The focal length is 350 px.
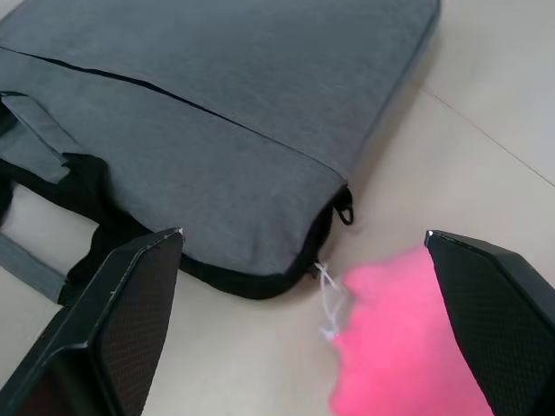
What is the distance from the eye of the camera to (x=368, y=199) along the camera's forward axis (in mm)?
222

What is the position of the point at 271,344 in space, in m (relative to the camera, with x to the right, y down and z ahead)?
(-0.004, 0.076, 0.193)

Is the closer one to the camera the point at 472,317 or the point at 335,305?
the point at 472,317

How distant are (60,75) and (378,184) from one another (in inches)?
10.01

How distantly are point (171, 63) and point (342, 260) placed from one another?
0.186m

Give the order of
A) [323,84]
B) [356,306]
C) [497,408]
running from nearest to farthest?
1. [497,408]
2. [356,306]
3. [323,84]

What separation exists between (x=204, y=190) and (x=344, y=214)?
3.35 inches

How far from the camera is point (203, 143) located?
0.217 meters

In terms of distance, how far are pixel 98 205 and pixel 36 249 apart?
80mm

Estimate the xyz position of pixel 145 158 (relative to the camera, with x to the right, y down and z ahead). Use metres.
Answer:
(-0.083, -0.031, 0.218)

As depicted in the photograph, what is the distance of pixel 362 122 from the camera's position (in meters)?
0.217

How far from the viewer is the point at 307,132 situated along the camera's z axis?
0.215 m

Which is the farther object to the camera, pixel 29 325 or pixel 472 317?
pixel 29 325

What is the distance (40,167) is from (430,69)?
11.52 inches

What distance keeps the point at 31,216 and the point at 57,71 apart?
11.6cm

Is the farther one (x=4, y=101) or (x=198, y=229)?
(x=4, y=101)

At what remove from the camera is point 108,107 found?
24.6 centimetres

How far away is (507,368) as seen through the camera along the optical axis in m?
0.069

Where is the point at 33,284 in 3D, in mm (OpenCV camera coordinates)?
(-164, 51, 232)

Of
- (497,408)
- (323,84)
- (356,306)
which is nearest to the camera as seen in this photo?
(497,408)

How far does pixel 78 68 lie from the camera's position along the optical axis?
27.2cm

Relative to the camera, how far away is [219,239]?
0.613 ft

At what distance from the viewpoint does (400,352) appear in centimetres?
16.3
